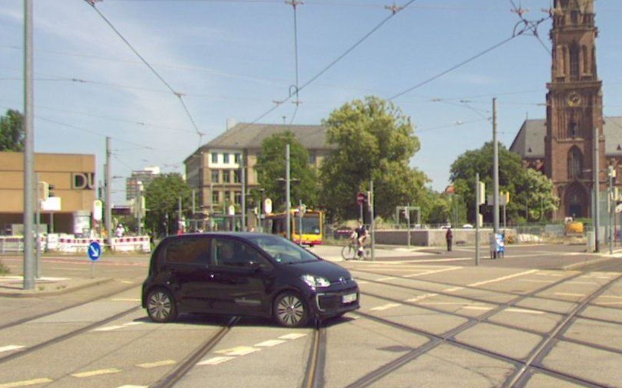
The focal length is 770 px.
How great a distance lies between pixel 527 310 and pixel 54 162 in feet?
194

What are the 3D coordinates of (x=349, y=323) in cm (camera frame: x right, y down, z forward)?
(62, 193, 1167)

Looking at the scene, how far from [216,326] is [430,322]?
3.27 meters

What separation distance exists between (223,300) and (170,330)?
1.24 metres

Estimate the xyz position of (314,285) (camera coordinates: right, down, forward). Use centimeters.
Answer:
(9, 143, 1238)

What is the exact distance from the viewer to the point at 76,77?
77.8 ft

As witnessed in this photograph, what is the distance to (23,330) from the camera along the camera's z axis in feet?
39.2

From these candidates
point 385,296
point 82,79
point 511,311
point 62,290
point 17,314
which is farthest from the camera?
point 82,79

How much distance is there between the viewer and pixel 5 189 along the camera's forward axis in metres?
65.5

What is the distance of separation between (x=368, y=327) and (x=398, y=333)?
0.94 meters

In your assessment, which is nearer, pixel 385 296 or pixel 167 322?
pixel 167 322

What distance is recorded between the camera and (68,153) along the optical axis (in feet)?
219

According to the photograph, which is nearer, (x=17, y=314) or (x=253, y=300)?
(x=253, y=300)

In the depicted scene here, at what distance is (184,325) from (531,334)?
5.33 m

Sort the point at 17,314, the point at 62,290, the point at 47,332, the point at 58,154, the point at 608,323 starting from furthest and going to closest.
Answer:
the point at 58,154, the point at 62,290, the point at 17,314, the point at 47,332, the point at 608,323

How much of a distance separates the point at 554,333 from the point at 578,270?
615 inches

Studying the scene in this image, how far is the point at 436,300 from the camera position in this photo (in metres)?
15.1

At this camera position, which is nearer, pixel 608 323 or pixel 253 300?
pixel 608 323

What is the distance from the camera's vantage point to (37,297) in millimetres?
18442

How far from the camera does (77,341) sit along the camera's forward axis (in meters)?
10.6

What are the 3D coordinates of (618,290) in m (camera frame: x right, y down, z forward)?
(6.89, 2.09, 16.30)

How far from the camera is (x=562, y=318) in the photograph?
11.5m

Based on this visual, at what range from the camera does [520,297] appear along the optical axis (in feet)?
49.9
